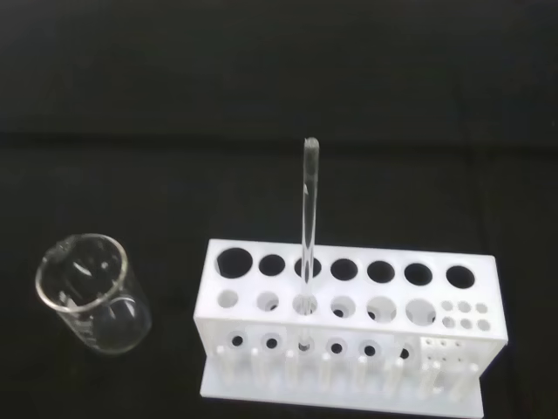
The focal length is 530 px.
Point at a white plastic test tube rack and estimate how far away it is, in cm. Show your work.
Position in the image: (349, 327)
Edge pixels: (194, 319), (507, 338)
Size in pixels = √((507 − 194)² + (338 − 319)²) = 314 px
Actual size ≈ 22.5 cm
Depth = focal length × actual size / size in pixels = 530 × 22.5 / 314 = 38.0 cm
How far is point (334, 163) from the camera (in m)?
0.596
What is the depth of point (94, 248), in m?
0.437
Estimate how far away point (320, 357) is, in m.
0.457
